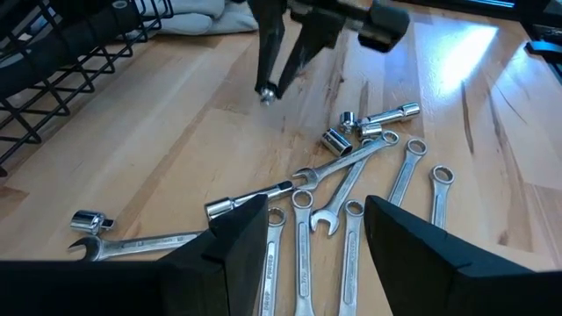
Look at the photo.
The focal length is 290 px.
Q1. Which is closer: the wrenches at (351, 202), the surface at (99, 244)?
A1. Should be the surface at (99, 244).

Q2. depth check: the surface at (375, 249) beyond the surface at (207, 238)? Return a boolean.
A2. true

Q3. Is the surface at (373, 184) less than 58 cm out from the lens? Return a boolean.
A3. true

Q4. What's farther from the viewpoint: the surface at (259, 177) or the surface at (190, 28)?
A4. I'd go with the surface at (190, 28).

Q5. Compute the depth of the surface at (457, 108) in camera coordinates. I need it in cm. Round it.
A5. I'd estimate 33 cm.

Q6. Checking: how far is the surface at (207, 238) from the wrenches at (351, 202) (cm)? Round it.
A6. 18 cm

